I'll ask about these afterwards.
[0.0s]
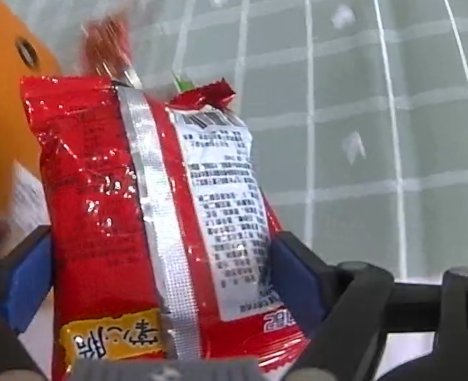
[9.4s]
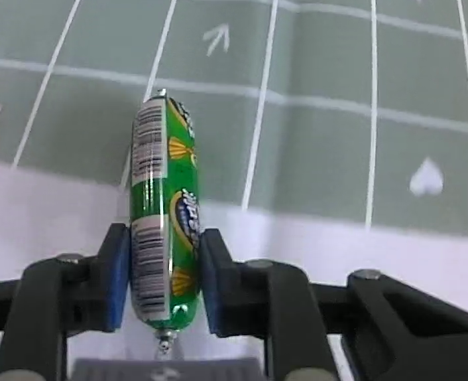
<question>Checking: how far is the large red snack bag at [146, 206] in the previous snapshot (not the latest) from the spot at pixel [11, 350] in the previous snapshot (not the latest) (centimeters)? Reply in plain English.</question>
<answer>It comes to 7.2cm.</answer>
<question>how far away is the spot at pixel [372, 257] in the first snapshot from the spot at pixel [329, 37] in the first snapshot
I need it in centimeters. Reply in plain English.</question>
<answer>Around 14.7cm.</answer>
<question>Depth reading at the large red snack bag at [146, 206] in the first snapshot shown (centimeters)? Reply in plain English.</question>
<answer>Somewhere near 13.2cm.</answer>
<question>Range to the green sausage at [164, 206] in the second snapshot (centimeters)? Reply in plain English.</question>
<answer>The camera is 13.9cm from the green sausage at [164, 206] in the second snapshot.</answer>
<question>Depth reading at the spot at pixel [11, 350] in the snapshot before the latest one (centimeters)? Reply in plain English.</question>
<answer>I'd say 6.3cm.</answer>
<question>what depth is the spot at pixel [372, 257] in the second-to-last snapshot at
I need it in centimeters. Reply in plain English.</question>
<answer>The depth is 23.3cm.</answer>
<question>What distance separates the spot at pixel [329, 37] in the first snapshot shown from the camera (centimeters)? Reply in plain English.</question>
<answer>Estimated at 30.3cm.</answer>
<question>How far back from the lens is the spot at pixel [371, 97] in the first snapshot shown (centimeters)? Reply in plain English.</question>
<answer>Its depth is about 27.2cm.</answer>
